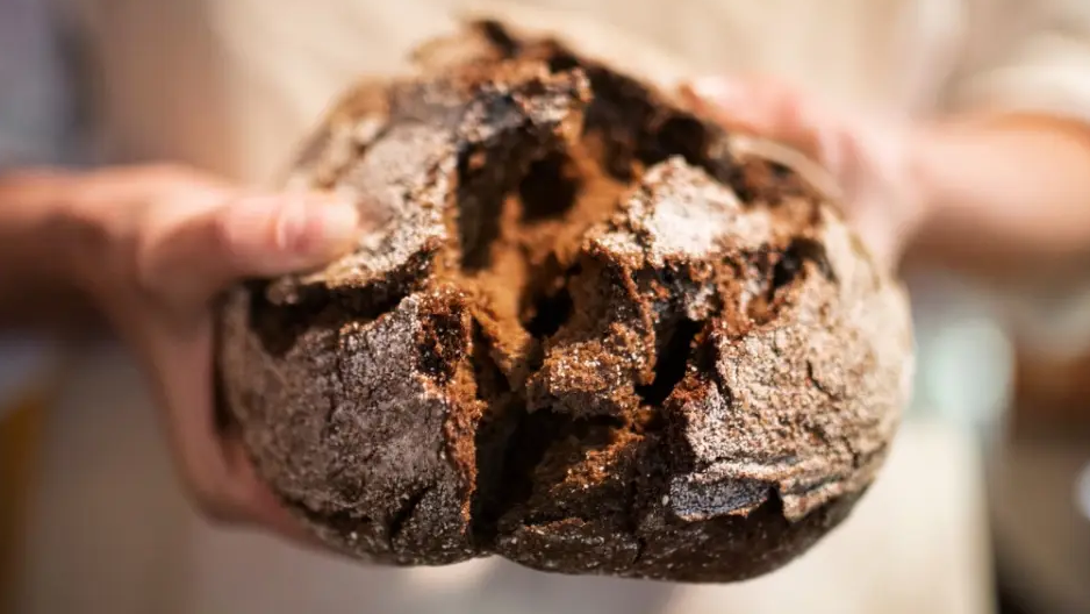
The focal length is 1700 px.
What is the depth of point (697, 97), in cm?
51.9
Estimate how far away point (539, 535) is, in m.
0.467
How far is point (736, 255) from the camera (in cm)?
48.7
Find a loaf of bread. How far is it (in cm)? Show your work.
Position in the image: (565, 328)
Opposite edges: (224, 297), (904, 385)
Size in the image = √((904 - 224)² + (385 - 297)²) = 686 px
Physical size ≈ 19.5 cm
Distance from the camera = focal length × physical size / size in the image = 1700 × 19.5 / 686 = 48.3 cm
